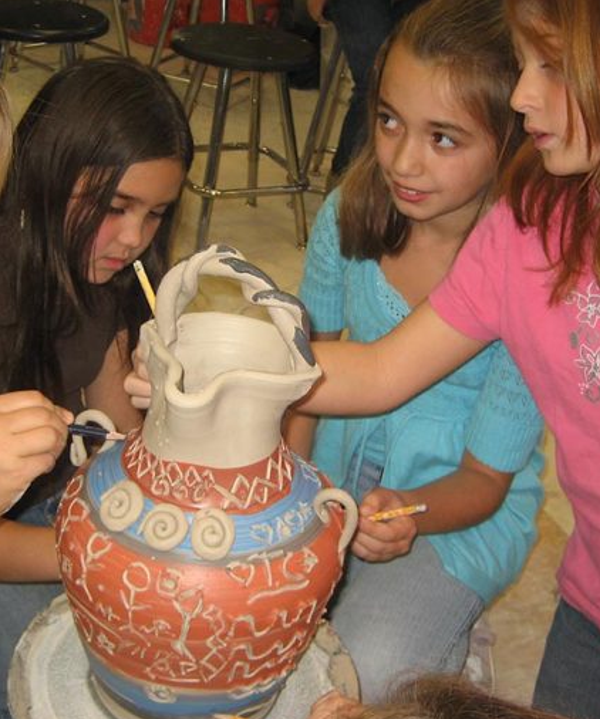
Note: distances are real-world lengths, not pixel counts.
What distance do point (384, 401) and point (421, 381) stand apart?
2.1 inches

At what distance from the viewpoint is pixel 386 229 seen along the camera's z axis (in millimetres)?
1433

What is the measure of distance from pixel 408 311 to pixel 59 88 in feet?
1.81

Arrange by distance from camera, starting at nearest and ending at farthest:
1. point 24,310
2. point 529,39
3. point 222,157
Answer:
point 529,39 < point 24,310 < point 222,157

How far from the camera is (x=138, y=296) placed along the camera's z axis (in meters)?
1.41

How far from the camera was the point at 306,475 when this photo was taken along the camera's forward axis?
0.92 metres

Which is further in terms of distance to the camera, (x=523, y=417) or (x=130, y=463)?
(x=523, y=417)

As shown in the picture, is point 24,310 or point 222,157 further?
point 222,157

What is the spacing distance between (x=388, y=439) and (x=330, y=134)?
2392 mm

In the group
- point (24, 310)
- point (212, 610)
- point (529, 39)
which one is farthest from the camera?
point (24, 310)

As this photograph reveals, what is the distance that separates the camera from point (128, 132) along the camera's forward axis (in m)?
1.24

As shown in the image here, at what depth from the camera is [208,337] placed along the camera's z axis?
907mm

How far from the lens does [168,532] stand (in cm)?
83

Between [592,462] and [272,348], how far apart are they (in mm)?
455

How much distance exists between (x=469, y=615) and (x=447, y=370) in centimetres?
33

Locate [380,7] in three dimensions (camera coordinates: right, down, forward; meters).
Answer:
(0.22, -0.98, 2.81)

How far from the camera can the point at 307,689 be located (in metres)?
1.03

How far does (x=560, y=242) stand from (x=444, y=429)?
15.1 inches

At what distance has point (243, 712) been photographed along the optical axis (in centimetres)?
94

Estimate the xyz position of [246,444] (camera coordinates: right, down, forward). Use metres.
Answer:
(-0.04, 0.07, 0.85)

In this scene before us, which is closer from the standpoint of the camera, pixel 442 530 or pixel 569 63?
pixel 569 63

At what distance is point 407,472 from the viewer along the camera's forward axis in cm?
141

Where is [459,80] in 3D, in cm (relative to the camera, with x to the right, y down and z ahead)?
(20, -35, 127)
